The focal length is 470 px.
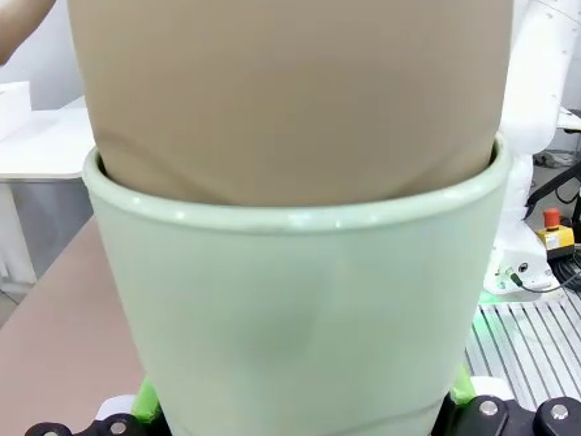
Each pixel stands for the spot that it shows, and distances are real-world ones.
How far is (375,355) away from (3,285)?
2.44 meters

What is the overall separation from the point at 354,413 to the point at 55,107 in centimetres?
242.3

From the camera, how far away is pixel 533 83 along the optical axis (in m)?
0.65

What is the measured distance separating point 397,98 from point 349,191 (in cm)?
1.4

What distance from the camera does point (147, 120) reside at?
60mm

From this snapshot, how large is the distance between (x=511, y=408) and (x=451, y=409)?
0.01 m

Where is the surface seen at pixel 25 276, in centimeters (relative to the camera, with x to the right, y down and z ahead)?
(-128.6, 29.5, 204.6)

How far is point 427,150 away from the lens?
62 millimetres

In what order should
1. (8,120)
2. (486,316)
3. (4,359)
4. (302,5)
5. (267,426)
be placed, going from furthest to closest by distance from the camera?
(8,120), (486,316), (4,359), (267,426), (302,5)

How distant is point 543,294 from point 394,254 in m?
0.93

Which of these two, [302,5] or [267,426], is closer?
[302,5]

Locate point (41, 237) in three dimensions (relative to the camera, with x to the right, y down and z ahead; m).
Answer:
(-1.215, 0.102, 2.090)

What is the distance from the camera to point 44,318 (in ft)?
1.88

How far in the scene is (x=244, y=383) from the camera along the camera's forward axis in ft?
0.24

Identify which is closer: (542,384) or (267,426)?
(267,426)

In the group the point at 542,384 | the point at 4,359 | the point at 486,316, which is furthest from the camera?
the point at 486,316

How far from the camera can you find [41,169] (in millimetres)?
1065

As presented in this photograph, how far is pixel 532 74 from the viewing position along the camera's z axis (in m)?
0.65

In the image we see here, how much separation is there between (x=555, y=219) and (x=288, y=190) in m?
1.06

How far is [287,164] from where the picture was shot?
60 mm

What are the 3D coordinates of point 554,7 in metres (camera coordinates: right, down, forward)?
(0.413, -0.319, 0.601)

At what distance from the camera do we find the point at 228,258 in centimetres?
6.1
